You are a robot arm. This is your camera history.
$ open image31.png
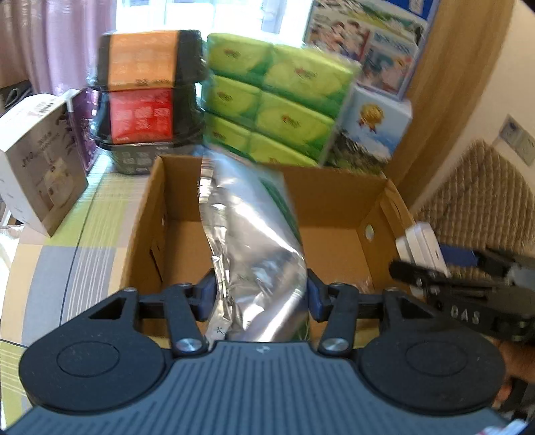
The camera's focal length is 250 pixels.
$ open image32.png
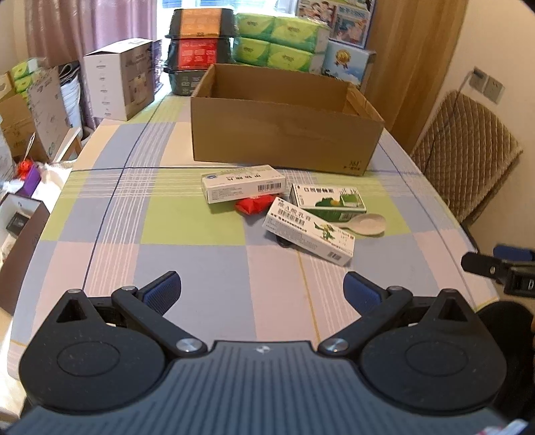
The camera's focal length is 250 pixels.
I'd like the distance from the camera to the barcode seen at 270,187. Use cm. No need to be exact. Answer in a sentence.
In camera coordinates, the barcode seen at 270,187 has a depth of 37 cm.
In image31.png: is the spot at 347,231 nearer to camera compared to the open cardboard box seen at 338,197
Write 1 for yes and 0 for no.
0
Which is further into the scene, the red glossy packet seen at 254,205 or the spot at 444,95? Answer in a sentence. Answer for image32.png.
When the red glossy packet seen at 254,205 and the spot at 444,95 are compared by camera distance, the farther is the spot at 444,95.
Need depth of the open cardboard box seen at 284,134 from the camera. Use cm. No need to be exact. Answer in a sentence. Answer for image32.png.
The open cardboard box seen at 284,134 is at a depth of 41 cm.
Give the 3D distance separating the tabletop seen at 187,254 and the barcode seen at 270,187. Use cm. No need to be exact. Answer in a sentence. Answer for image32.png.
The barcode seen at 270,187 lies at a distance from the tabletop seen at 187,254 of about 16 cm.
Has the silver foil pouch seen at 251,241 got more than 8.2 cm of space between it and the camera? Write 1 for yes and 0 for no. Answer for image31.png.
1
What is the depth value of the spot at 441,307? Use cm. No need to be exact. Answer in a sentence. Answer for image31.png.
Measured from the camera, the spot at 441,307 is 12 cm away.
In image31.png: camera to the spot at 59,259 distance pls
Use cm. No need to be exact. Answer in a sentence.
Measured from the camera, the spot at 59,259 is 28 cm away.
